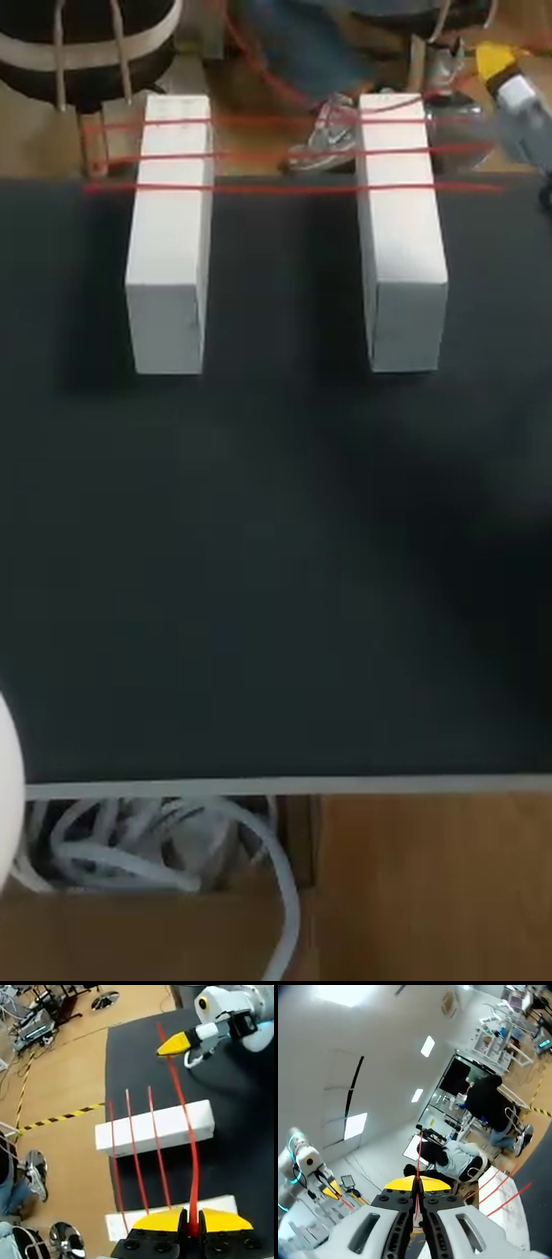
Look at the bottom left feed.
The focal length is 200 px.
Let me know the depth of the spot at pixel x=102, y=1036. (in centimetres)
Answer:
191.5
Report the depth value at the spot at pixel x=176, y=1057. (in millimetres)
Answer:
624
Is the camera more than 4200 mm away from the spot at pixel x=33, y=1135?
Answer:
no
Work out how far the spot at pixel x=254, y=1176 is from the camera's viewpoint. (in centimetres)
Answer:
43.1
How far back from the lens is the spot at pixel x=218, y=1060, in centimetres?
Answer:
57.3
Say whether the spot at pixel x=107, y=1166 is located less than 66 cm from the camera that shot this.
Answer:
no
